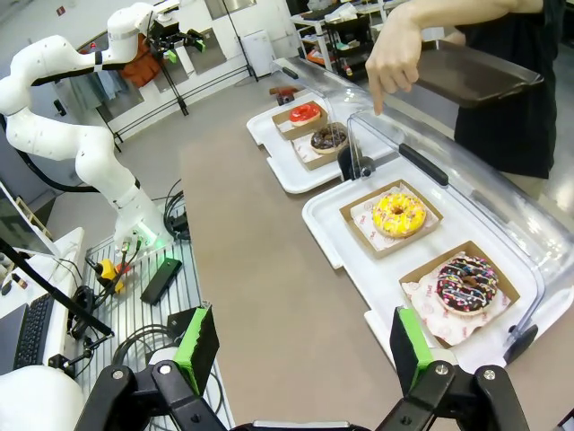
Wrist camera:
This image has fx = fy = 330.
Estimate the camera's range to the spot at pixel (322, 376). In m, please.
0.427 m.

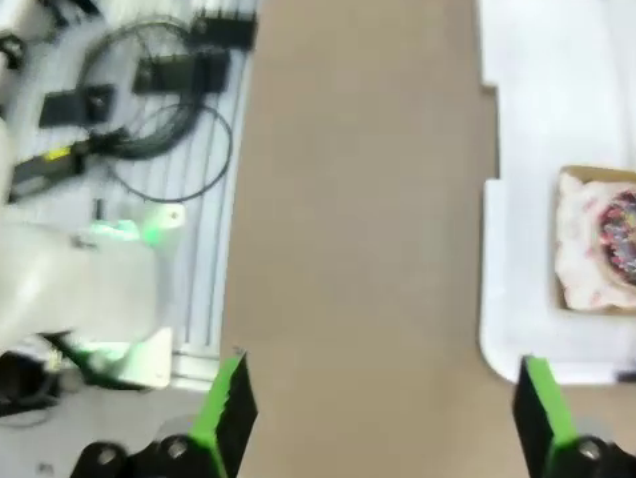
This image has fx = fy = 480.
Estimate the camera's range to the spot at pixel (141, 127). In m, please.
0.665 m.

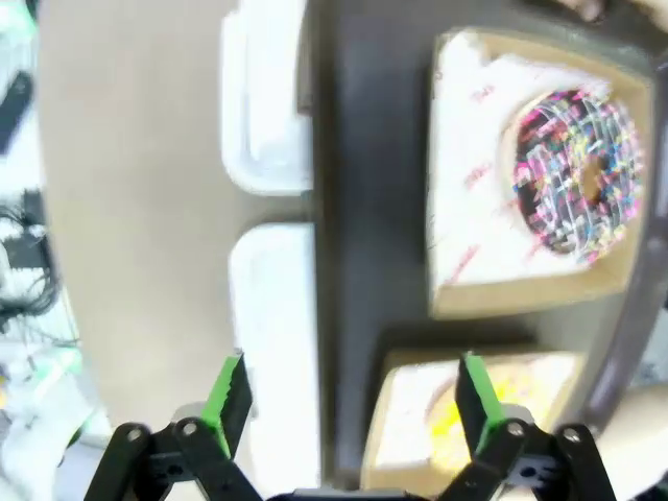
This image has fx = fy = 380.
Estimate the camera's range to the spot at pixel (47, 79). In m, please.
0.308 m.

